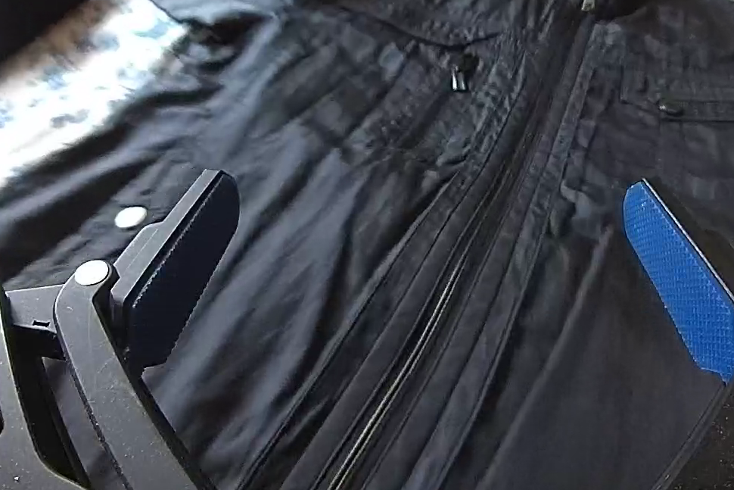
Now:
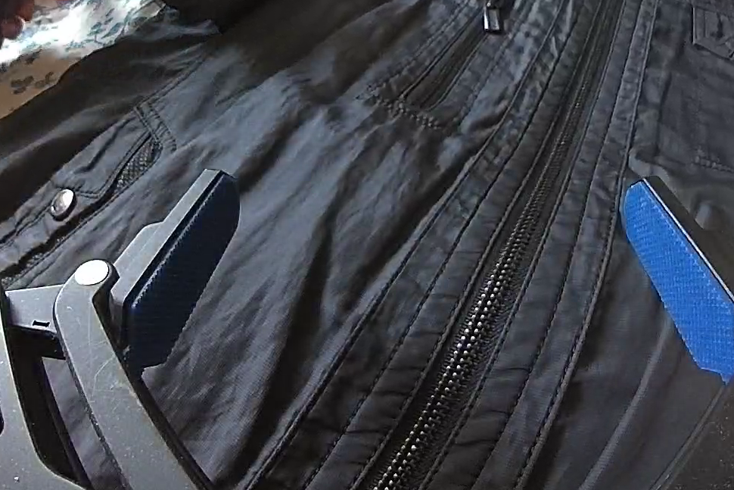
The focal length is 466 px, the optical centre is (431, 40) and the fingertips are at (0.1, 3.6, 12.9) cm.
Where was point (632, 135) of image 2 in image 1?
[564, 169]
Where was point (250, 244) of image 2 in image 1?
[289, 247]
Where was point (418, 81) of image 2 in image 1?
[404, 129]
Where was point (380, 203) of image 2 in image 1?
[383, 213]
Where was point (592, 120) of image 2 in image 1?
[535, 159]
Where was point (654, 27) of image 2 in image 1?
[589, 86]
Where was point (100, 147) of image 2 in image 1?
[154, 175]
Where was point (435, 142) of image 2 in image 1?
[419, 172]
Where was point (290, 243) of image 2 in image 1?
[322, 242]
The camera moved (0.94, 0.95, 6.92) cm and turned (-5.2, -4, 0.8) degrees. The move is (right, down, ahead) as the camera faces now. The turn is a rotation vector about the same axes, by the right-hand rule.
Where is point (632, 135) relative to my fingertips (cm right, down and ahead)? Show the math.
Match in image 1: (564, 169)
Lens distortion: too large to triangulate
Depth ≈ 17.6 cm
Right of the camera ≈ 8.2 cm
Down from the camera ≈ 3.9 cm
From the fingertips = (right, down, depth) − fingertips = (8.2, 3.9, 17.6) − (0.1, 3.6, 12.9) = (8.1, 0.3, 4.7) cm
Between the fingers? no
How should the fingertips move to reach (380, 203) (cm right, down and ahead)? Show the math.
Match in image 1: (383, 213)
Lens distortion: small
Corrected for the turn = (383, 213) rotated by (5.2, 4, -0.8) degrees = (419, 166)
Parallax in x = 419 − 380 = 39 px
Pixels from centre = 419 − 431 = -12 px
Depth = (focal length × move right − pixels from centre × move ahead) ÷ parallax = (466 × 0.94 − (-12) × 6.92) ÷ 39 = (438.04 − (-83.04)) ÷ 39 = 521.08 ÷ 39 = 13.4 cm
Right of the camera ≈ -1.5 cm
Down from the camera ≈ 4.9 cm
From the fingertips = (right, down, depth) − fingertips = (-1.5, 4.9, 13.4) − (0.1, 3.6, 12.9) = (-1.6, 1.3, 0.5) cm
Between the fingers? maybe
